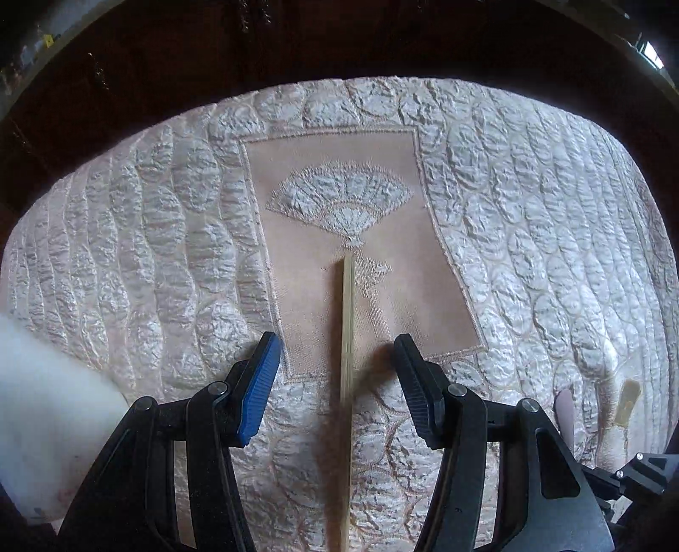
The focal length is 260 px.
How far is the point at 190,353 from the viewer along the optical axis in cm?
11.9

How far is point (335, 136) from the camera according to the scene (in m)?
0.131

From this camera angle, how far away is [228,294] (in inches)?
5.10

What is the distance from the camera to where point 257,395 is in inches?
3.37

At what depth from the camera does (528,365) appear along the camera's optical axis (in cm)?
11.5

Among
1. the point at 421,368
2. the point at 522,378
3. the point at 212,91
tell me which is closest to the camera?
the point at 421,368

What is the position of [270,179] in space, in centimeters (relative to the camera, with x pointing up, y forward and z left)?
(5.4, 13.4, 3.6)

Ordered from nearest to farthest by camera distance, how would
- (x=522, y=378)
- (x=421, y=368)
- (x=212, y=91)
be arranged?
(x=421, y=368), (x=522, y=378), (x=212, y=91)

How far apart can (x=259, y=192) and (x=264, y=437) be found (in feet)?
0.416

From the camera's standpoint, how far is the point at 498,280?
0.132 metres

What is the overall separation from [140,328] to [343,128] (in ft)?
0.546

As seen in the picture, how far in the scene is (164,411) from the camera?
66 mm

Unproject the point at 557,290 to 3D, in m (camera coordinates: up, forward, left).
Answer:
(-0.008, 0.130, -0.150)

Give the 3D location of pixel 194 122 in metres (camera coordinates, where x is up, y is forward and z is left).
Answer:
(0.095, 0.121, 0.086)

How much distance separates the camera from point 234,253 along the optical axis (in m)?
0.134

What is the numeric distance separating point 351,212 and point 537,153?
16.0cm

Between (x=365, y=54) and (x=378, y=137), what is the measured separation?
584 millimetres

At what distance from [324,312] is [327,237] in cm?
4.0

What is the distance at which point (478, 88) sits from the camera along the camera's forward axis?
0.445 ft

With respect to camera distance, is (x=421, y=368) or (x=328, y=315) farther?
(x=328, y=315)

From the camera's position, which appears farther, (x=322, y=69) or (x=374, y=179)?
(x=322, y=69)

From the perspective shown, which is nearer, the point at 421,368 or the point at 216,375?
the point at 421,368

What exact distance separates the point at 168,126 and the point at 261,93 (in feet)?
0.209
